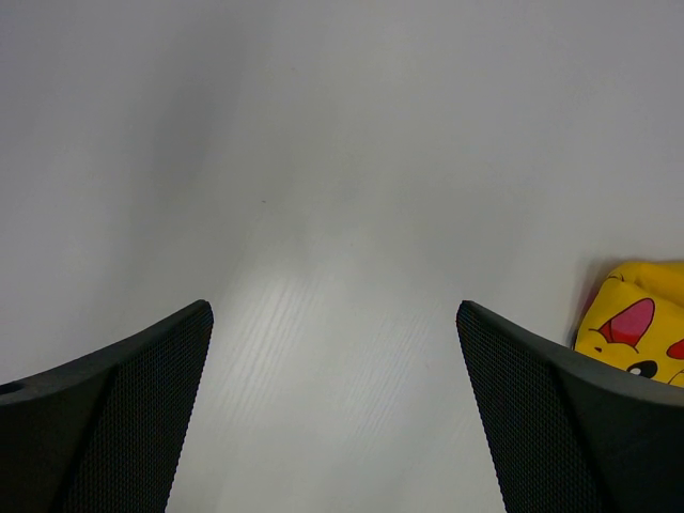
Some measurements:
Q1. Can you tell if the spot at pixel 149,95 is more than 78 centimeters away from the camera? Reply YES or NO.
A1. NO

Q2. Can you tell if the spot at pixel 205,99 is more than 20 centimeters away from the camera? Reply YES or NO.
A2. YES

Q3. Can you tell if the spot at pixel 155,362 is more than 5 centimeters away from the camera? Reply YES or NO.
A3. YES

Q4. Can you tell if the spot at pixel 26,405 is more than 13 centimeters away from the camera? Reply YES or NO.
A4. NO

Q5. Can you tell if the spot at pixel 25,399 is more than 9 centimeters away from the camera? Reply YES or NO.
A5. NO

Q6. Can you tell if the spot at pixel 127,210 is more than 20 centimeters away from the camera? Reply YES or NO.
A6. YES

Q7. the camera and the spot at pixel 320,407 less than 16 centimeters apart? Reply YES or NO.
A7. NO

